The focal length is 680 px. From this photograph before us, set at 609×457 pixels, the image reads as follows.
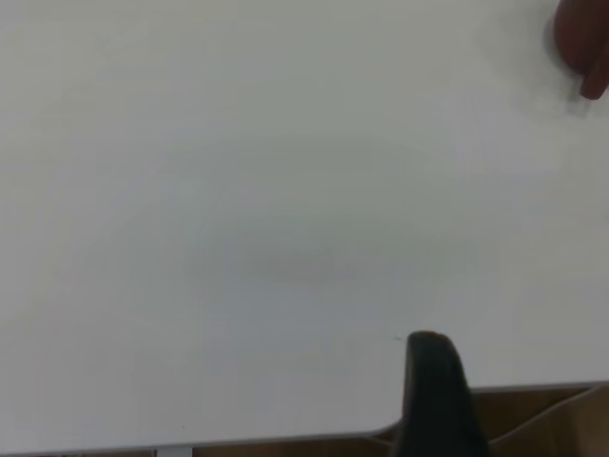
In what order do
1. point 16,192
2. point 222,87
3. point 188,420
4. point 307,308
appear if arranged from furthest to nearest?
point 222,87
point 16,192
point 307,308
point 188,420

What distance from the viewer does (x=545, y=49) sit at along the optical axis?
58.2cm

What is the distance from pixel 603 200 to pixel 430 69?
175 mm

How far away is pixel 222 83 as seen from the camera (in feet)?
1.869

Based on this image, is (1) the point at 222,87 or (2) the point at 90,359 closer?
(2) the point at 90,359

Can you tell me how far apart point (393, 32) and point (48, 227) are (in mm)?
326

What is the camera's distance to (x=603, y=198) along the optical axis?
20.55 inches

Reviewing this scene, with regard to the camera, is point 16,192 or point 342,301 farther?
point 16,192

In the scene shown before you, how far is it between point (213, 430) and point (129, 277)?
12.7 centimetres

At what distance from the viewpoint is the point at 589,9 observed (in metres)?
0.519

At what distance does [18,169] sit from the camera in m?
0.536

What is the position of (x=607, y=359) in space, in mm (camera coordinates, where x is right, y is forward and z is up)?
(208, 470, -90)

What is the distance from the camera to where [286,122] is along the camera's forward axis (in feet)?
1.814

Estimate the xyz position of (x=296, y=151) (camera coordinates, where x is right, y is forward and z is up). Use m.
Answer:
(-0.007, 0.542, 0.061)

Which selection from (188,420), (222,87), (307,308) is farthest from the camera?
(222,87)

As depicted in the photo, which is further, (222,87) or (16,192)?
(222,87)

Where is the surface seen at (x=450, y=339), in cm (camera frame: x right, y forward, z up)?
(10.2, 47.6, -7.8)

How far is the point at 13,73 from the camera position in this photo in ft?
1.884

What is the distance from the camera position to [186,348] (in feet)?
1.560

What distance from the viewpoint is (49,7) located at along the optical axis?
0.605 m

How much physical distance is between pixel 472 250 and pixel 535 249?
0.046 meters

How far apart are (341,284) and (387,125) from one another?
5.64 inches

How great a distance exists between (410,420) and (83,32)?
0.571 meters
